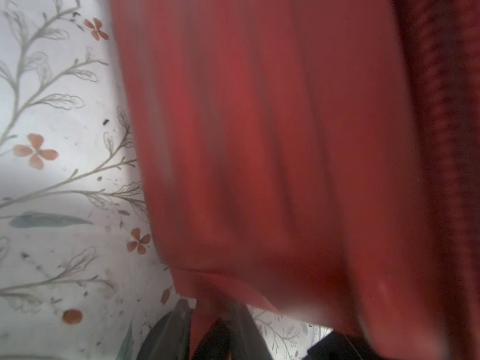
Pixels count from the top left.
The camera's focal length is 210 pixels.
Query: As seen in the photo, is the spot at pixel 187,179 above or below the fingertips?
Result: Above
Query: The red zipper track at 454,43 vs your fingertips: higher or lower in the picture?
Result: Higher
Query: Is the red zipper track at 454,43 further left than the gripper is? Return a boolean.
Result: False
